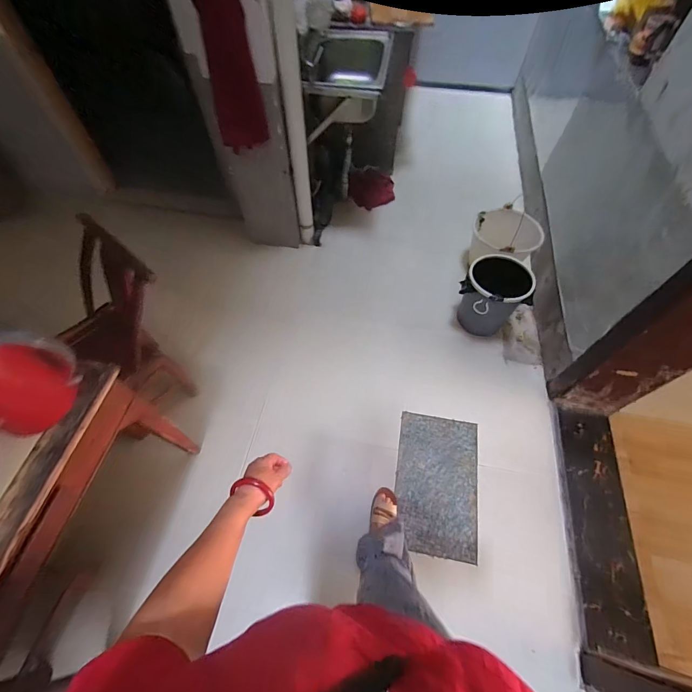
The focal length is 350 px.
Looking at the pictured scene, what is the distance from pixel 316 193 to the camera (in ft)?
6.17

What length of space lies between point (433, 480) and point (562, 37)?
96.69 inches

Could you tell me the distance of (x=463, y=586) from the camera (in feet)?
3.85

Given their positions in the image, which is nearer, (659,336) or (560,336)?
(659,336)

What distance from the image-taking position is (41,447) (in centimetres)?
70.5

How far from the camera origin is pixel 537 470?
135.6 centimetres

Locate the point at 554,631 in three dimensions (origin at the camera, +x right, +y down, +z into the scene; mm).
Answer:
(633, 867, 1055)

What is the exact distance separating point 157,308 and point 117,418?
4.773 feet

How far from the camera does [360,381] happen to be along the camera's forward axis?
5.336 ft

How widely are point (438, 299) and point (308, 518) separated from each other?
1.72m

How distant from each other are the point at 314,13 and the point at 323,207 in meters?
0.78

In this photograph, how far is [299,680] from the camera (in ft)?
0.74

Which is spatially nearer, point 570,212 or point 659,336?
point 659,336

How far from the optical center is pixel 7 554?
2.032 ft

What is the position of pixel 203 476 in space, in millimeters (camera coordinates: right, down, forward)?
(-535, 490, 1307)

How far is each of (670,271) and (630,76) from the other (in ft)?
2.90

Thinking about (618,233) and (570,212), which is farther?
(570,212)

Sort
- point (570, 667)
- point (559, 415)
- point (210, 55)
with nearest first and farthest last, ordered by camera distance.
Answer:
point (570, 667) < point (210, 55) < point (559, 415)

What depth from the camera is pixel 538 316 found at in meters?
1.61

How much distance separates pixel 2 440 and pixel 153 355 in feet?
1.56

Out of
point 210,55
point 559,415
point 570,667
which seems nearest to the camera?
point 570,667

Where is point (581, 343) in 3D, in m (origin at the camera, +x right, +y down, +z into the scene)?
(0.866, -0.009, 1.281)

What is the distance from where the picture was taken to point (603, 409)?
1.39 m
